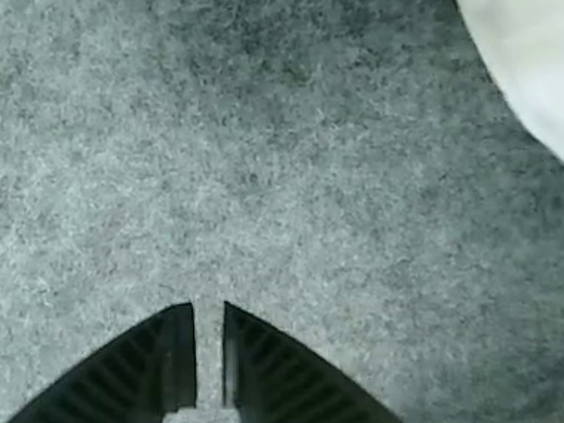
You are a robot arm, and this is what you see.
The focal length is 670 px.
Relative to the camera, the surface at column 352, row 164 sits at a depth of 0.162 m.
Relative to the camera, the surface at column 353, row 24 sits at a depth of 0.151 m.
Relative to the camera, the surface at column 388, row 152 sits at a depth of 0.161 m.
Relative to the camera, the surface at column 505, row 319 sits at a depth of 0.177 m.
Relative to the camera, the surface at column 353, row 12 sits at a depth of 0.150 m.
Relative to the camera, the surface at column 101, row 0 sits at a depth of 0.145 m.
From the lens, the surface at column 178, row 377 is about 0.118 m away.
